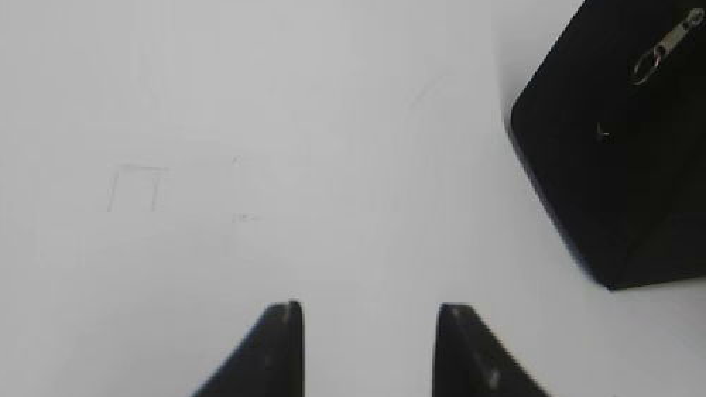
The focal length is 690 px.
Input: How far does the hand have to reach forward to get level with the bag at pixel (658, 122)? Use cm.
Output: 24.8 cm ahead.
Input: gripper has to go left to reach the bag at pixel (658, 122)?
Output: No
